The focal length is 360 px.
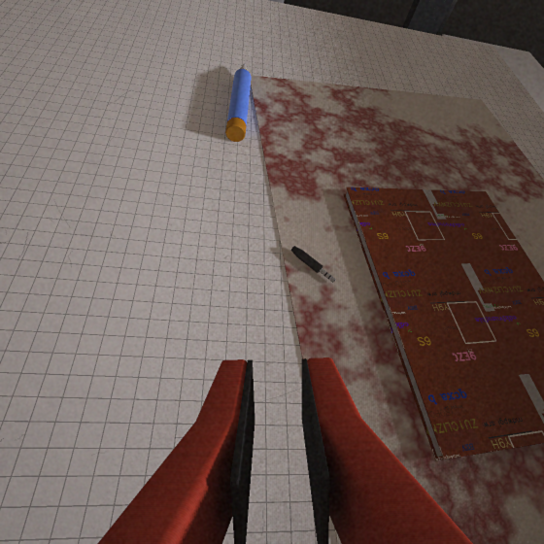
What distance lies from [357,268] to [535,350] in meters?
0.139

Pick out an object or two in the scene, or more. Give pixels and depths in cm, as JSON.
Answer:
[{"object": "marker", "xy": [239, 105], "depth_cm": 34.9}, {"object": "plug", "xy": [311, 262], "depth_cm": 27.0}, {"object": "book", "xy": [458, 314], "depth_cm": 26.4}]

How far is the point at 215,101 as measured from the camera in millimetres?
377

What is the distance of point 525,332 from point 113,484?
28.8 centimetres

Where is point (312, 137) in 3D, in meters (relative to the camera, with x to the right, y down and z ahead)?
(0.042, -0.139, 0.370)

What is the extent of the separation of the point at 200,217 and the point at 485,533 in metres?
0.271

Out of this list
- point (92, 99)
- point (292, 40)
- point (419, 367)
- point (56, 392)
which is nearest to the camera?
point (56, 392)

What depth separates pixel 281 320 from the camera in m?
0.248

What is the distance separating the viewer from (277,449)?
20.2cm

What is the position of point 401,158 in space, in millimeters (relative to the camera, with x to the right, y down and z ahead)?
(137, -120, 377)

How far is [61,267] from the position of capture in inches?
9.45

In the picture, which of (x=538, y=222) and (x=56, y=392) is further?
(x=538, y=222)

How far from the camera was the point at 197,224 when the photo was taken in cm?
28.1

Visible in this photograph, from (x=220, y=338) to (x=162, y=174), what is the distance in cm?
15.8

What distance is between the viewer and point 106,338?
21.9 cm

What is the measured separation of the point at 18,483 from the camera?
0.173 meters

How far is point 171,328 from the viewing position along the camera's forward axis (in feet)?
0.755

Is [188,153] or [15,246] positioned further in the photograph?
[188,153]
